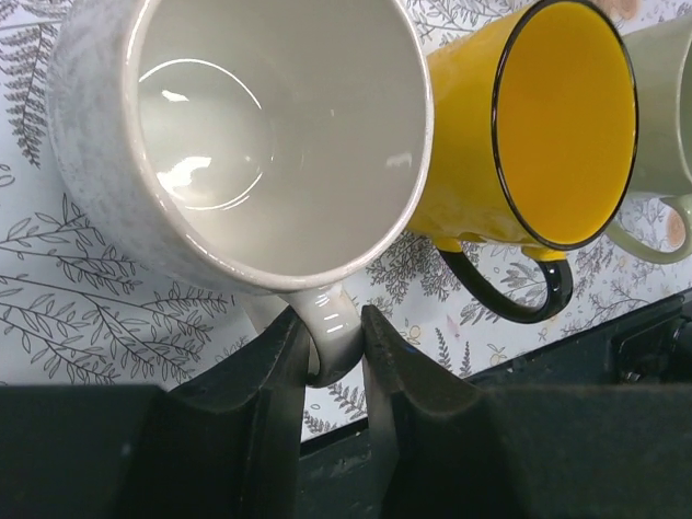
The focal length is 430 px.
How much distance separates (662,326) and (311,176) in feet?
1.286

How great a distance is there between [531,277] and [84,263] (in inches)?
10.12

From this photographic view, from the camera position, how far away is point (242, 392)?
0.242 feet

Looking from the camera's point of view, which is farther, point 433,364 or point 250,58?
point 250,58

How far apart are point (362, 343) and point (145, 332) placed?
90 millimetres

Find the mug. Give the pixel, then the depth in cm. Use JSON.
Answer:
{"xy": [281, 137], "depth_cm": 15.6}

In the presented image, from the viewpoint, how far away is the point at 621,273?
0.350 meters

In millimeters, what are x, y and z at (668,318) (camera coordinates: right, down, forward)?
(296, 54, 394)

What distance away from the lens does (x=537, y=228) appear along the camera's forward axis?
0.565 feet

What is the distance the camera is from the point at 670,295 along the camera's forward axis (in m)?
0.402

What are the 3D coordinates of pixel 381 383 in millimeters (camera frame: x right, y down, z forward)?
(7, 26, 89)

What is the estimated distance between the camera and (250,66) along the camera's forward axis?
142 mm

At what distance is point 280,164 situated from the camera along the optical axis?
15.7 centimetres

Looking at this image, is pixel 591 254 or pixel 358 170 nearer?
pixel 358 170

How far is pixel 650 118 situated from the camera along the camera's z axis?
19.5 cm

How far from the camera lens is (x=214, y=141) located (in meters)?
0.152

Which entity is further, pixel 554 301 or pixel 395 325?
pixel 395 325

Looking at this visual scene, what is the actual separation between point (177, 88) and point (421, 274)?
0.149 m
